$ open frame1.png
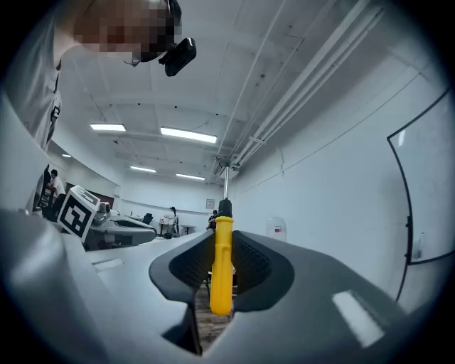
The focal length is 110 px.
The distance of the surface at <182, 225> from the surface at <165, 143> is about 3.31m.
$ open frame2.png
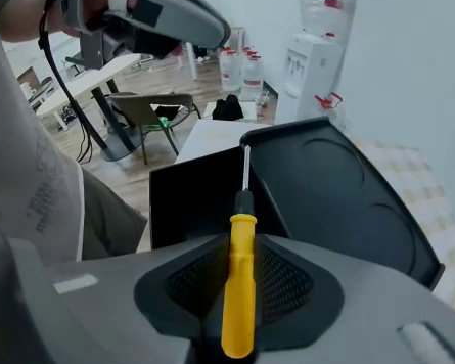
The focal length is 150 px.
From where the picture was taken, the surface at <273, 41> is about 1.26m away.
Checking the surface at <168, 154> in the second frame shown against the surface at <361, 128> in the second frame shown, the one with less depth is the surface at <361, 128> in the second frame shown.
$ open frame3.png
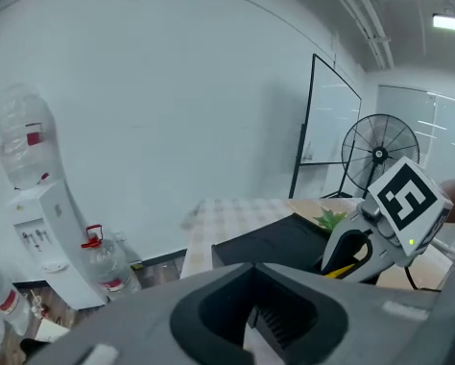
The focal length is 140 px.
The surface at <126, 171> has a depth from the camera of 0.82m.
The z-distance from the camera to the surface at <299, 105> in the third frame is 1.19m.
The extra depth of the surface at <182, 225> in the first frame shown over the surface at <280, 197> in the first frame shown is 2.40m.
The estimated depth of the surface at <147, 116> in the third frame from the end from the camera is 2.18m.
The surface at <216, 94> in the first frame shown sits 1.86m from the camera.
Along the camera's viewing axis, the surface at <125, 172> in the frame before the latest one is 1.25m out.
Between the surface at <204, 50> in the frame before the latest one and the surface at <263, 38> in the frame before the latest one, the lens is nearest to the surface at <263, 38> in the frame before the latest one.
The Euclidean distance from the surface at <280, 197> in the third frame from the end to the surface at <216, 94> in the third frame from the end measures 2.35m.
